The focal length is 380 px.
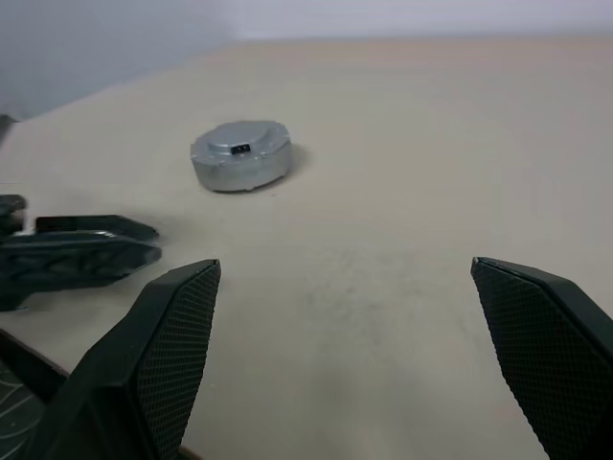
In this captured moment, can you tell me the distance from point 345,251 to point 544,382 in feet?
0.523

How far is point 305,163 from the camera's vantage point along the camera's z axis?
32.2 cm

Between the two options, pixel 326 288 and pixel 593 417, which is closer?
pixel 593 417

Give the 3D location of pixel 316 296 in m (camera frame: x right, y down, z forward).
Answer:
(0.008, 0.036, 0.205)

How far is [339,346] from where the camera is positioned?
0.178m

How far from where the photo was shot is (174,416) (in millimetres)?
70

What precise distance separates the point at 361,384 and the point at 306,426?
0.095ft

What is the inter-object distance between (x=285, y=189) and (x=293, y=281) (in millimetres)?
98

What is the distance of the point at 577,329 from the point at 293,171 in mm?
265

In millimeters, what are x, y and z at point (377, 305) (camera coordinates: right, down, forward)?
(39, 39, 194)

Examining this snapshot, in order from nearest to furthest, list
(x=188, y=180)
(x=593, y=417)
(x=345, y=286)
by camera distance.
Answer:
(x=593, y=417), (x=345, y=286), (x=188, y=180)

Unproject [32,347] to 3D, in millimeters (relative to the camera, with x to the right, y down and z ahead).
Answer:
(-142, 62, 196)

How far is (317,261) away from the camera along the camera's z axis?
22.7 centimetres

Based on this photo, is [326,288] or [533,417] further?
[326,288]

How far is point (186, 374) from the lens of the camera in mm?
76

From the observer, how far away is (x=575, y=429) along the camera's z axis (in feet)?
0.214

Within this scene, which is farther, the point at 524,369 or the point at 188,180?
the point at 188,180

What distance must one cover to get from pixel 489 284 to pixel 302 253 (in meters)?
0.148

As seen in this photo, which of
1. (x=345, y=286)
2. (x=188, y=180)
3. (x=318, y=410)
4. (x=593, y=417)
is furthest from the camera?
(x=188, y=180)

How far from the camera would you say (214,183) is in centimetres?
29.8

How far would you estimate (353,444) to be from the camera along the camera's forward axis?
0.139 meters

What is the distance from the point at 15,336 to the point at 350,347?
181mm

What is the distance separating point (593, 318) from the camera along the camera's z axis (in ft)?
0.216
